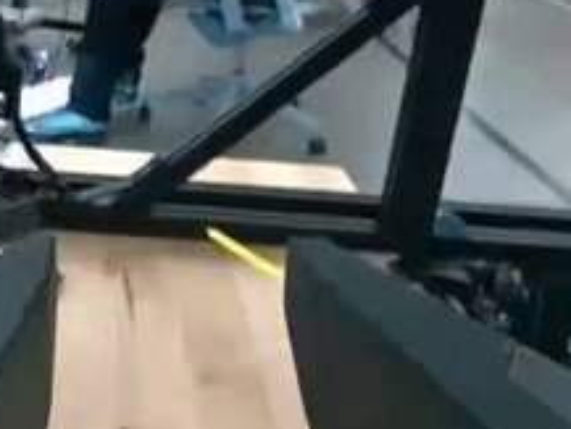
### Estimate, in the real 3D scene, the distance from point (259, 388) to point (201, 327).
Roughly 7.0 centimetres.

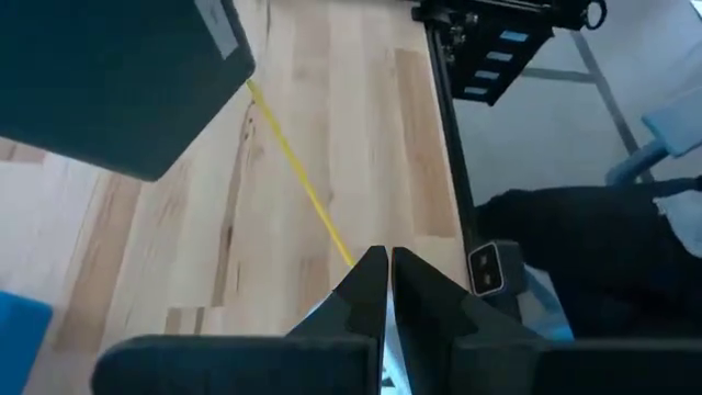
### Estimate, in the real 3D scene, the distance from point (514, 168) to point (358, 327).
Roughly 158.7 centimetres.

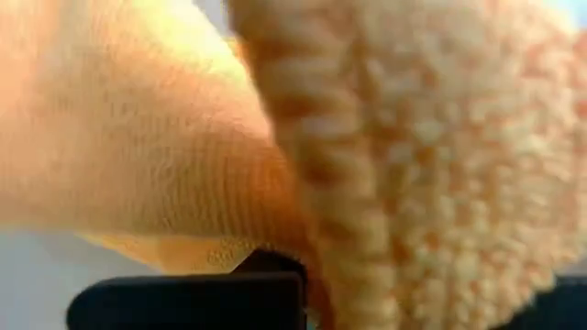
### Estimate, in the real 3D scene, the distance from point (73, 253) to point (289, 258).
Roughly 11.7 centimetres.

